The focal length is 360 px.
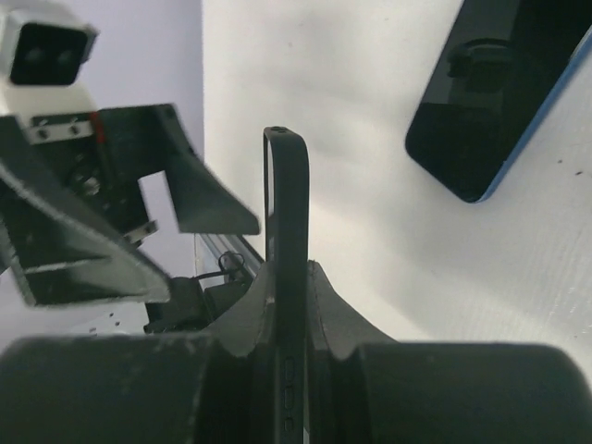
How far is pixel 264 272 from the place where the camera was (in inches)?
5.07

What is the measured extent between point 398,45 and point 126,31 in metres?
0.53

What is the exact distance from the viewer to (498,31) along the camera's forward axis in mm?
184

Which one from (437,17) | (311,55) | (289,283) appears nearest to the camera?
(289,283)

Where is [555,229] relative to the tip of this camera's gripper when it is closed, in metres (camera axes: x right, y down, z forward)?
(0.132, -0.016, 0.031)

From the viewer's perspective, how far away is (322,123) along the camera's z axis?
33.5 cm

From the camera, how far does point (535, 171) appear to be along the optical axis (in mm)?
184

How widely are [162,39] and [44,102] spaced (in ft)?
1.57

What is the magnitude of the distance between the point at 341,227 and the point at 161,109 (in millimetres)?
180

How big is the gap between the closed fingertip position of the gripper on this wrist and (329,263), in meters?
0.21

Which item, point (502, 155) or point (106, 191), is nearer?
point (502, 155)

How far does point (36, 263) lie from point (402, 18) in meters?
0.27

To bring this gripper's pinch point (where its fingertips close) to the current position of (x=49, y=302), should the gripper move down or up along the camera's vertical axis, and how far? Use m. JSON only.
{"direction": "down", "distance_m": 0.023}

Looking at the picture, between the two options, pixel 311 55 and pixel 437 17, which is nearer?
pixel 437 17

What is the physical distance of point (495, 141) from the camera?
19.3 centimetres

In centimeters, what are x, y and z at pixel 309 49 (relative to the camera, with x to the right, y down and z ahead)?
(1.1, -16.5, 33.5)

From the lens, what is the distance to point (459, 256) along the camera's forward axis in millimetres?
231

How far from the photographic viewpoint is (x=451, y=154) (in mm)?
217

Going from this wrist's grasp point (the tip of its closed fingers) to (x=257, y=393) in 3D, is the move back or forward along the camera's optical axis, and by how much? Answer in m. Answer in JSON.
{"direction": "back", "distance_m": 0.097}

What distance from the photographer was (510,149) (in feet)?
0.61

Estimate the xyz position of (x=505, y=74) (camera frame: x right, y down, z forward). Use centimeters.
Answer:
(10.7, -7.8, 18.3)

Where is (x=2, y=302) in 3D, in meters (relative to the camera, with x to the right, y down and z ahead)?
(-0.523, 0.135, 0.634)

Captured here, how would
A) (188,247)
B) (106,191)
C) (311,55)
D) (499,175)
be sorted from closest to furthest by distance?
(499,175)
(106,191)
(311,55)
(188,247)

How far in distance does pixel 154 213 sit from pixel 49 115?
1.825ft

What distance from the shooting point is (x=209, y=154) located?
638 mm

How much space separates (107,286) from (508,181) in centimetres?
22.4

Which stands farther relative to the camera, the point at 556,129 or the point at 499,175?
the point at 499,175
